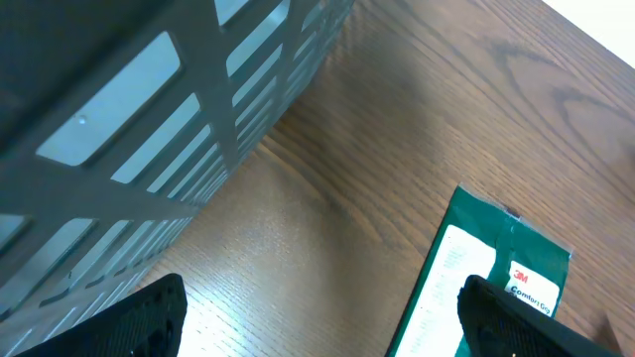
the green pack at pixel (488, 244) along-axis offset from the fingertips:
175mm
the green pack at pixel (488, 244) offset from gripper (L/R):
Right by 161mm
range to the grey slatted basket at pixel (102, 158) from gripper tips:
65mm
